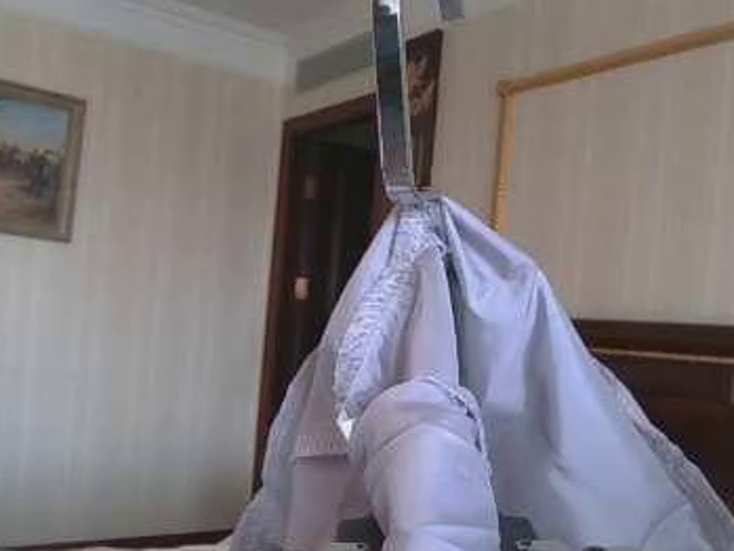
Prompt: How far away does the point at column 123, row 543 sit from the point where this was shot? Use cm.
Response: Somewhere near 367 cm.

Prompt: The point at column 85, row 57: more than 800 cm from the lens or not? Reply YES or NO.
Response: NO

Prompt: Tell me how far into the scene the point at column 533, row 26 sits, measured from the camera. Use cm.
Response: Estimated at 283 cm.

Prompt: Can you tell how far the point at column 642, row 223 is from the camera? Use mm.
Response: 2378 mm from the camera.

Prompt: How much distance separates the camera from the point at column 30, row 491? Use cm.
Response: Close to 347 cm.

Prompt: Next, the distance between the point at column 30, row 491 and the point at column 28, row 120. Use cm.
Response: About 155 cm, straight-line.

